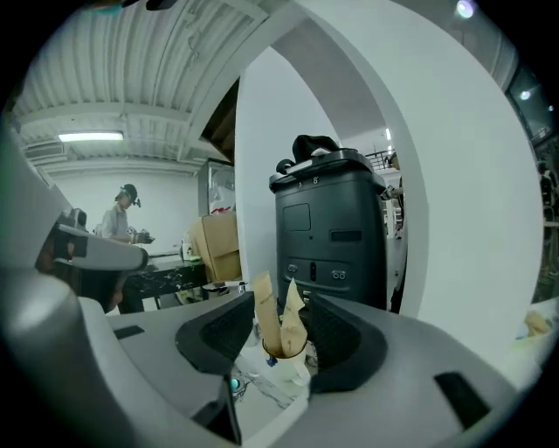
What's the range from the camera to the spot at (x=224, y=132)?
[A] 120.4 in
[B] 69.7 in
B
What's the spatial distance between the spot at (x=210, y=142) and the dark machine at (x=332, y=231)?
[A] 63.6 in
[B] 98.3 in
B
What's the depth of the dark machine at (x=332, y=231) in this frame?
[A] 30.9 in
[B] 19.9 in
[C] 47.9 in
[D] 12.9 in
B
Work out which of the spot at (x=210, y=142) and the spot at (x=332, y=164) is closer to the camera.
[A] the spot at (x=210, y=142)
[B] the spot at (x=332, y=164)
B
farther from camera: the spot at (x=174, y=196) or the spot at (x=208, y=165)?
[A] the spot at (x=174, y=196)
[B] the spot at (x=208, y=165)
A
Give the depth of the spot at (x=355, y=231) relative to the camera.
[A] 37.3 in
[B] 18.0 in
B
